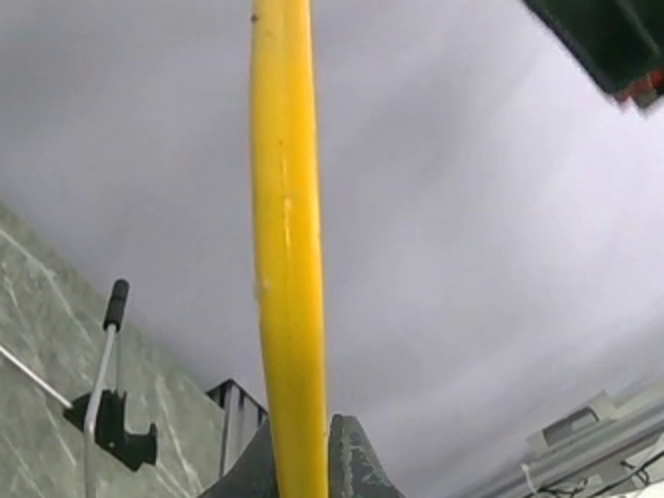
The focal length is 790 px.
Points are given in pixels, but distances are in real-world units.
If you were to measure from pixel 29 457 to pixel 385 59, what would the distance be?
0.402 meters

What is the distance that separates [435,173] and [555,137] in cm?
11.0

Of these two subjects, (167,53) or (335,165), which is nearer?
(167,53)

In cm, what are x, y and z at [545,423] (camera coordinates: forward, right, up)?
(86.5, 24.2, -19.7)

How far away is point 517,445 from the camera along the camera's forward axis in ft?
2.871

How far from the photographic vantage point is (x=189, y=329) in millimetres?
751

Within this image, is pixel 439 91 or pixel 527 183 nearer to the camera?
pixel 439 91

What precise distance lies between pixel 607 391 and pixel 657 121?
31.1cm

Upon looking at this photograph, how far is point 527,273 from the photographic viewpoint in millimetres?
763

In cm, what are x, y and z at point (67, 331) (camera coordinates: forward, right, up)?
(60.7, -20.5, -6.4)

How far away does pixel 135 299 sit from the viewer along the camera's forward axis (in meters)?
0.727

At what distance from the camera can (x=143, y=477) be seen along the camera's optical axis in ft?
1.893

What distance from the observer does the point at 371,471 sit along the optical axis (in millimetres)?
113

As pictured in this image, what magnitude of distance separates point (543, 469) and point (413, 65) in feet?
1.525

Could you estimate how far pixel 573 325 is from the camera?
80.0 cm

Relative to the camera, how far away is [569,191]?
2.374ft

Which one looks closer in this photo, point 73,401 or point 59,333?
point 73,401
